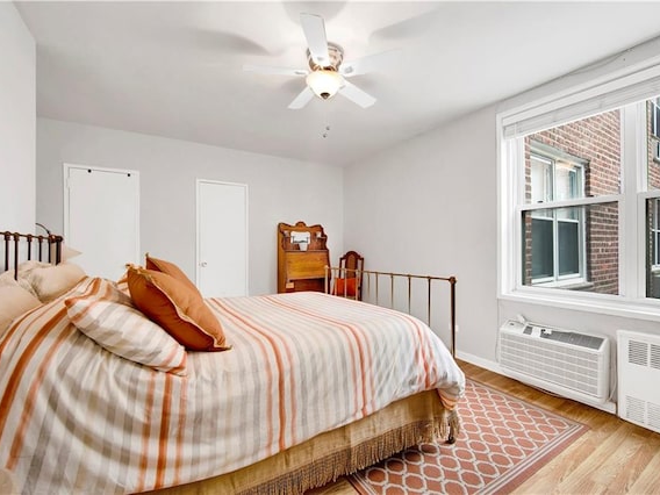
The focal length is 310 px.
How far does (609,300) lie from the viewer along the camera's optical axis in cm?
220

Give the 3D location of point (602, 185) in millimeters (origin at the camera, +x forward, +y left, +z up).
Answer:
(2297, -2109, 481)

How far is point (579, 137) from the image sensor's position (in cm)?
247

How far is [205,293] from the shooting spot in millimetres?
4137

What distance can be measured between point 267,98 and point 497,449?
3082mm

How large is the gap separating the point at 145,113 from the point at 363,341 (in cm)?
312

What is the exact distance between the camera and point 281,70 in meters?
1.98

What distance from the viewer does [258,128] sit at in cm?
351

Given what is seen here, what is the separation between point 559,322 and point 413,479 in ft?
5.75

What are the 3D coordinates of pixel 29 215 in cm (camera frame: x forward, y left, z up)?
(207, 189, 20)

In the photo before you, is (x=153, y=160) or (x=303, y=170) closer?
(x=153, y=160)

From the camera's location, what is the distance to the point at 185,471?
1086mm

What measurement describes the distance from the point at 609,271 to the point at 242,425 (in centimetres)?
268

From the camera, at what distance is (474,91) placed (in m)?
2.59

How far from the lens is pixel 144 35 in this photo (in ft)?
6.59

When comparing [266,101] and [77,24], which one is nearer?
[77,24]

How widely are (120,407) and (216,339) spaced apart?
371mm

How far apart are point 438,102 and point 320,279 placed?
288 centimetres

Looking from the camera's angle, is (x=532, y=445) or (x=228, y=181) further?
(x=228, y=181)

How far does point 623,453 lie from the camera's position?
1648 mm

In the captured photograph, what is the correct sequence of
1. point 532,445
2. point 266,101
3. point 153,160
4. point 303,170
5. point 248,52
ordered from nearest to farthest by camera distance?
point 532,445
point 248,52
point 266,101
point 153,160
point 303,170

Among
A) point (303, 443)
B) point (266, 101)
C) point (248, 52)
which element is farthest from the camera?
point (266, 101)

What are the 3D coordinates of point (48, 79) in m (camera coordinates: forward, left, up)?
(2.57, 2.20, 1.32)
